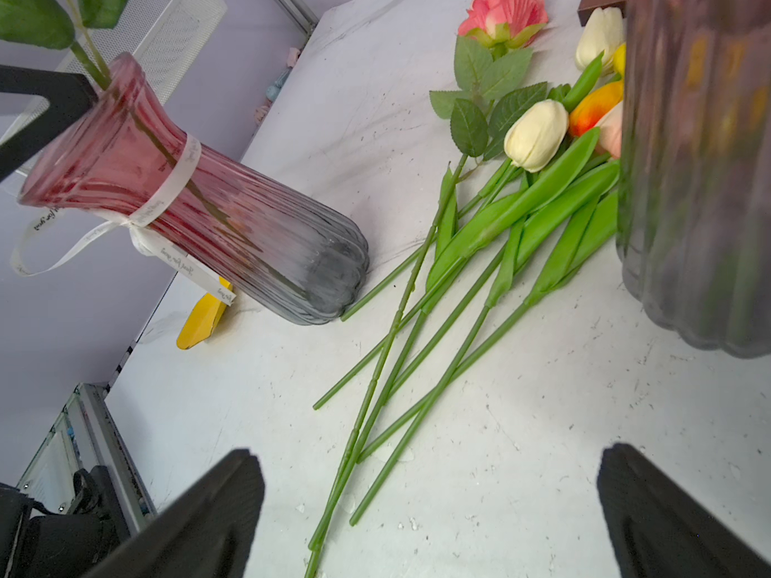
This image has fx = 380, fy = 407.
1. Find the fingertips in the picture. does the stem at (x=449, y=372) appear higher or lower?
Higher
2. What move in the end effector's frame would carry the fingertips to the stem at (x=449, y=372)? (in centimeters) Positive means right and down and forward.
(+1.4, +9.5, +13.3)
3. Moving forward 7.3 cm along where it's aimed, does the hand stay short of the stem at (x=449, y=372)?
Yep
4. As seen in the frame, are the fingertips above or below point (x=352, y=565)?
Above
